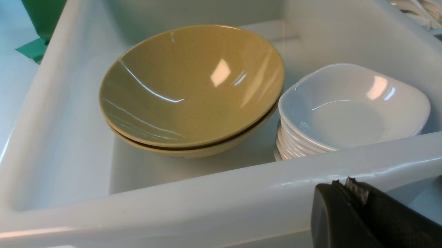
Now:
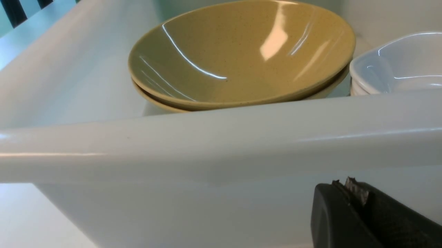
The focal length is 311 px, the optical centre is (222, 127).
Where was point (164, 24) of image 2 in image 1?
[121, 58]
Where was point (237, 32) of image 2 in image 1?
[189, 57]
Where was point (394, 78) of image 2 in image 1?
[311, 109]
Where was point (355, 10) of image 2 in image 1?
[292, 13]
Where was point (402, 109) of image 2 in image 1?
[296, 177]
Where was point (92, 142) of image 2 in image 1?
[100, 222]
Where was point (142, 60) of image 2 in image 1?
[112, 104]
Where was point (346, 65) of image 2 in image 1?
[277, 100]
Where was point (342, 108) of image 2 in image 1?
[261, 179]
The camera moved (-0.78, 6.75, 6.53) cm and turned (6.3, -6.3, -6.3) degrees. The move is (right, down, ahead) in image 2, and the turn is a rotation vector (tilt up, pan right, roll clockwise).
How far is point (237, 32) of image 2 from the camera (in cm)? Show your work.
Same point in image 1: (189, 57)
Lens distortion: small
With the camera's turn undone = (189, 57) rotated by (-6.3, 6.3, 6.3) degrees = (229, 91)
Parallax in y = 91 − 32 = 59 px
Pixels from centre = 91 − 127 = -36 px
Depth = (focal length × move down − pixels from centre × move ahead) ÷ parallax = (311 × 6.75 − (-36) × 6.53) ÷ 59 = (2099.25 − (-235.08)) ÷ 59 = 2334.33 ÷ 59 = 39.6 cm
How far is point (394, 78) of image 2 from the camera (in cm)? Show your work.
Same point in image 1: (311, 109)
Lens distortion: small
With the camera's turn undone = (311, 109) rotated by (-6.3, 6.3, 6.3) degrees = (349, 155)
Parallax in y = 155 − 78 = 77 px
Pixels from centre = 155 − 127 = 28 px
Depth = (focal length × move down − pixels from centre × move ahead) ÷ parallax = (311 × 6.75 − 28 × 6.53) ÷ 77 = (2099.25 − 182.84) ÷ 77 = 1916.41 ÷ 77 = 24.9 cm
